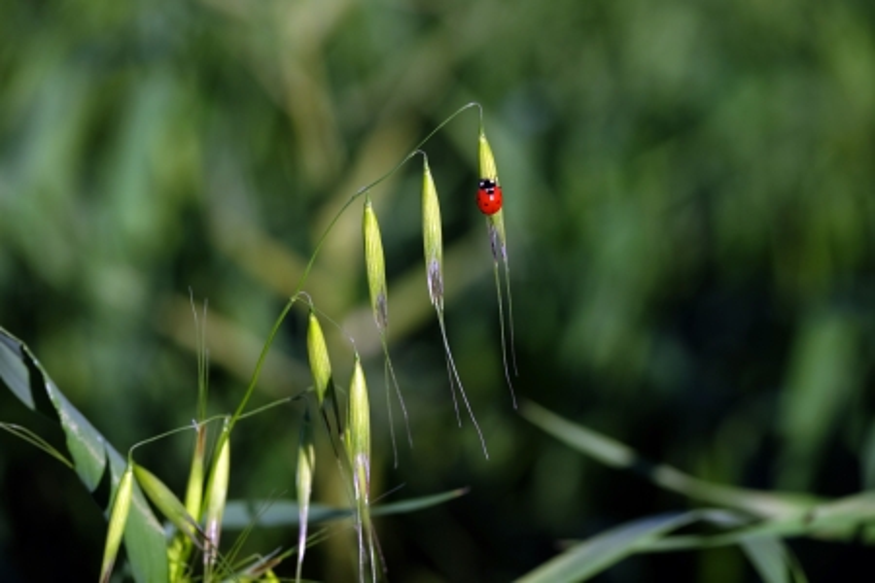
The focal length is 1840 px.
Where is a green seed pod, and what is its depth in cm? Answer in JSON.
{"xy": [432, 238], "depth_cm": 34.7}
